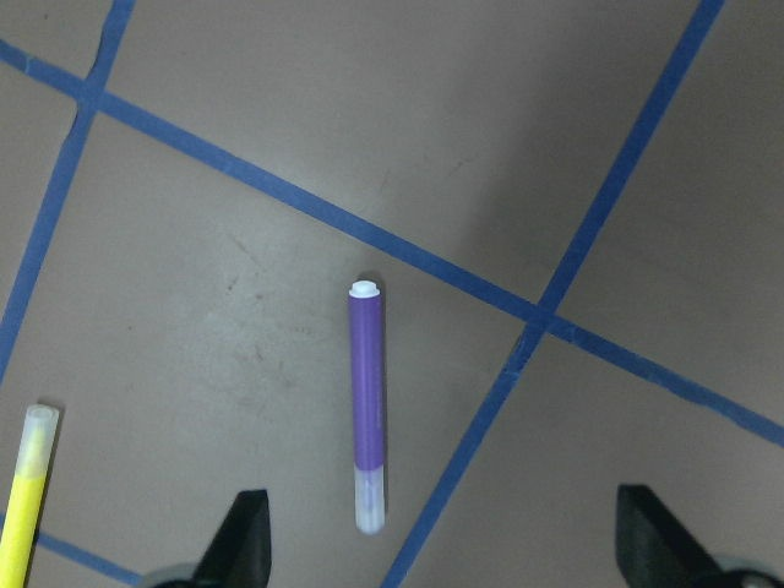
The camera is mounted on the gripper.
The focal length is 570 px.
Seen from the camera, the pen lies at a depth of 28.9 centimetres.
The span of the pen from edge to edge is 1.7 centimetres.
